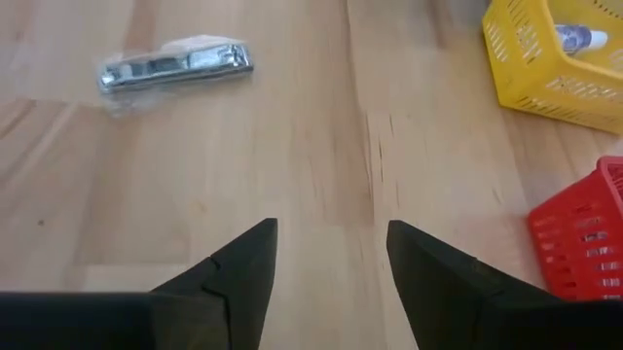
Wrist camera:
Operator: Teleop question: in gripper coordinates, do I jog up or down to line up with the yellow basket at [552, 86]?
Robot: up
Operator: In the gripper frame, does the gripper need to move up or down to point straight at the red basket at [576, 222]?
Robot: down
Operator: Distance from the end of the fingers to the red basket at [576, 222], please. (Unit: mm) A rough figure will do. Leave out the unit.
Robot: 139
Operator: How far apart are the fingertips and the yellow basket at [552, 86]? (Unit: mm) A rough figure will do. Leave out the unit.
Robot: 184
